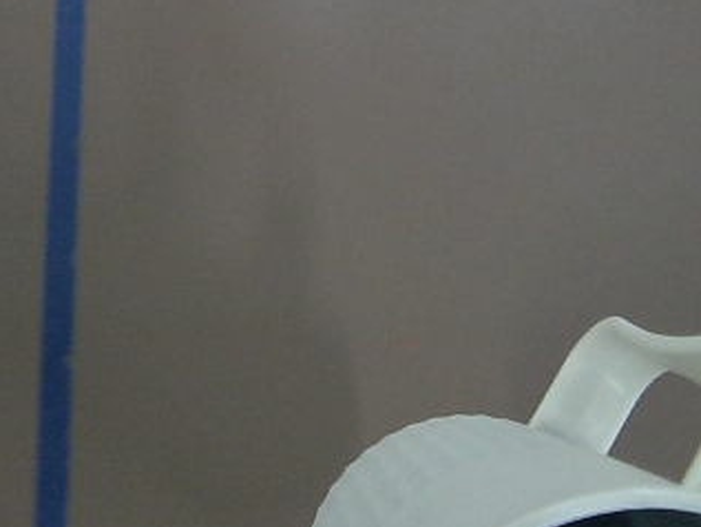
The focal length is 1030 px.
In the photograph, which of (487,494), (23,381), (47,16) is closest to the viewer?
(487,494)

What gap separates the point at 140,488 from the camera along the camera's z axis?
316 mm

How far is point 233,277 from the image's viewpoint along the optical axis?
0.334 metres

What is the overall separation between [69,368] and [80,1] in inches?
4.97

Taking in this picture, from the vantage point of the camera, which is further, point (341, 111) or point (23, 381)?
point (341, 111)

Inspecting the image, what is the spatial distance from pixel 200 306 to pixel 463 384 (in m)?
0.089

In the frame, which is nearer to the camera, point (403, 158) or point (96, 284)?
point (96, 284)

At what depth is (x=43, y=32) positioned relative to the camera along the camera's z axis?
34.1 centimetres

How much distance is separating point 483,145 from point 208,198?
3.80 inches

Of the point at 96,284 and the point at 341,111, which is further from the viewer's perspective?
the point at 341,111

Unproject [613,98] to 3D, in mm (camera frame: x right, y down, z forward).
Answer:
(93, -59, 369)

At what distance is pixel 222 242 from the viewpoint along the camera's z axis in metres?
0.336

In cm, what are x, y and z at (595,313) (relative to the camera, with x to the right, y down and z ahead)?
(8.2, 1.6, 35.1)

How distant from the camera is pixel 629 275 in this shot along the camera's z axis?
0.356 m

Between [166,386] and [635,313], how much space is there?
15.8 centimetres

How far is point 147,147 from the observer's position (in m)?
0.339

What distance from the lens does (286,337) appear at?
333mm

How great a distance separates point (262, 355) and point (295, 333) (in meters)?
0.013

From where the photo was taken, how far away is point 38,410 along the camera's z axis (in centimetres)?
31.6

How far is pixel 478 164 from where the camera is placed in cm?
35.6

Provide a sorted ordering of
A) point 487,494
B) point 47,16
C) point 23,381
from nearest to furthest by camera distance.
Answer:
point 487,494 < point 23,381 < point 47,16

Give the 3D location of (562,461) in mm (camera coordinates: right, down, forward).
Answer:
(35, 33, 176)

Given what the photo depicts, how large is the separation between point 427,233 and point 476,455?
0.554ft
